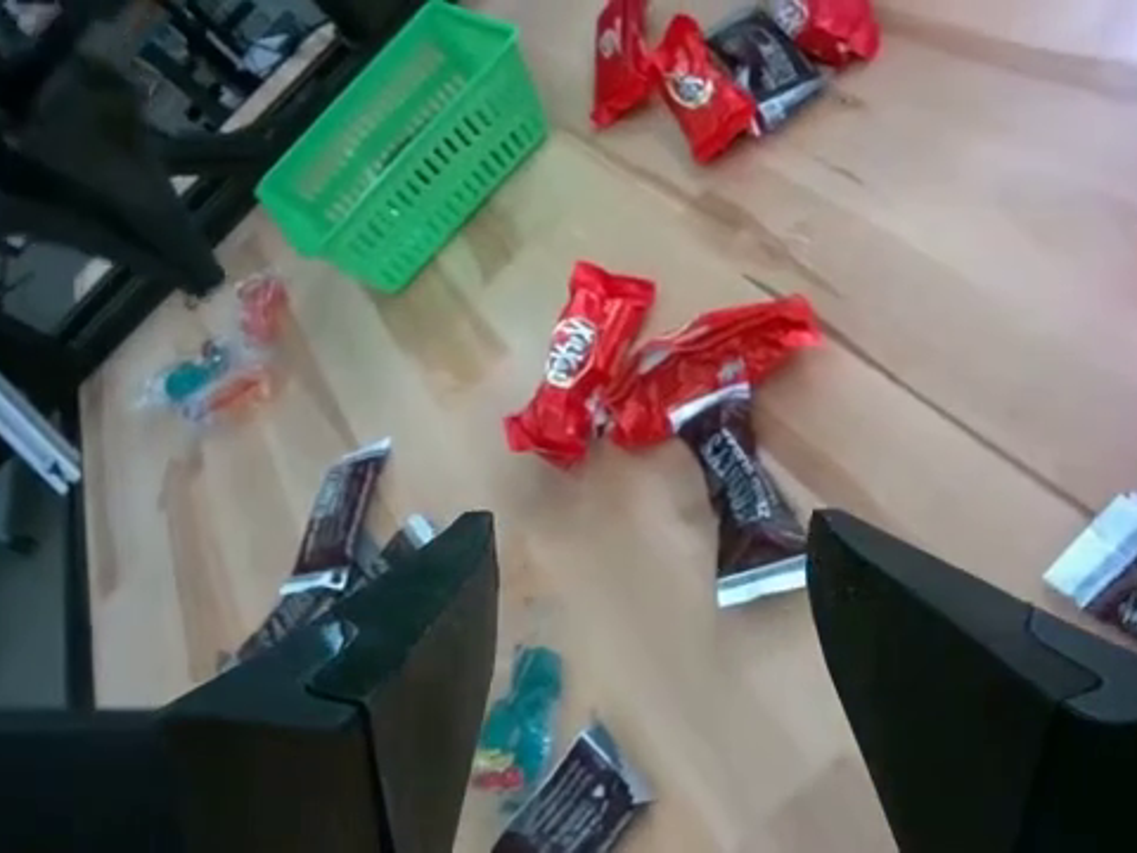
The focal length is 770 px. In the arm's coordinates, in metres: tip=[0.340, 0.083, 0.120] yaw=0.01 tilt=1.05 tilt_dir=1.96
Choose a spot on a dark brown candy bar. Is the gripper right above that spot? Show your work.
Dark brown candy bar: at (759, 560)
Spot straight below the gripper: (901, 717)
Offset right in the picture ≈ -0.030 m
Offset up in the picture ≈ 0.045 m
Picture right, in the arm's axes = (cos(yaw), sin(yaw)) = (cos(0.01), sin(0.01)) = (1.000, 0.010)
Picture up, in the arm's axes = (-sin(yaw), cos(yaw)) = (-0.010, 1.000)
Move = offset right × picture right + offset up × picture up = -0.030 × (1.000, 0.010) + 0.045 × (-0.010, 1.000) = (-0.030, 0.045) m
Target = tip + move = (0.340, 0.083) + (-0.030, 0.045) = (0.310, 0.128) m
Distance to move = √((-0.030)² + 0.045²) = 0.054 m
Lined up (within 0.02 m)? 0.054 ≥ 0.02, so no
